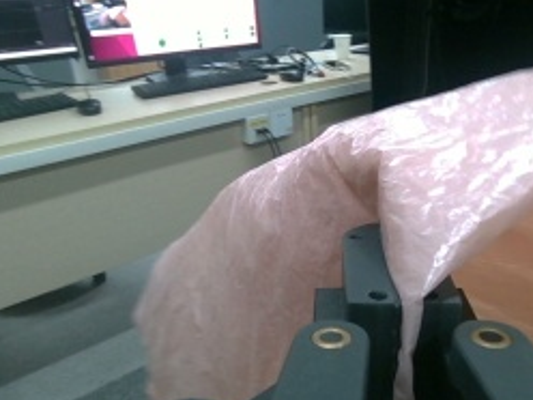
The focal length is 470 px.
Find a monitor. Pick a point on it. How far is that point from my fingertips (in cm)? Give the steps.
Where the fingertips would meet: pixel (380, 263), depth ≈ 11.2 cm
Monitor: pixel (168, 20), depth ≈ 150.8 cm
Ahead = object depth − fingertip depth = 150.8 − 11.2 = 139.6 cm
Right of the fingertips ≈ -55.5 cm
Down from the fingertips ≈ -70.8 cm
Distance = √(ahead² + right² + down²) = √(139.6² + (-55.5)² + (-70.8)²) = 166.1 cm
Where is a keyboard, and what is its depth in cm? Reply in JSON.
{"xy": [18, 108], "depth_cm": 126.5}
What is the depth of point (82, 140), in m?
1.138
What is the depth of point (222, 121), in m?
1.363
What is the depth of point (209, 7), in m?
1.568
